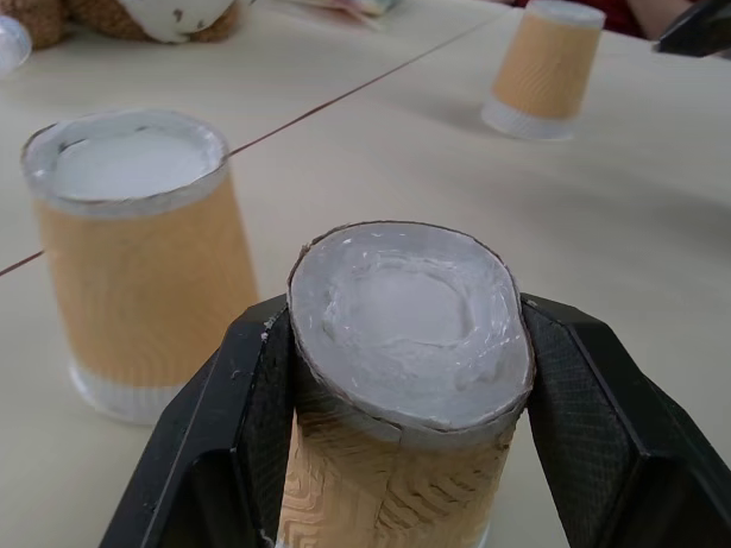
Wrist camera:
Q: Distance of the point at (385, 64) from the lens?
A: 0.436 meters
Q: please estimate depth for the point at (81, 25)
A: 0.389 meters
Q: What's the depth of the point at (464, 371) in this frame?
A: 0.082 meters
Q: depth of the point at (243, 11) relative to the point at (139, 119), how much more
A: 0.284 meters
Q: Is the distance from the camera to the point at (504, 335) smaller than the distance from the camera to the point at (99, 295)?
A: yes
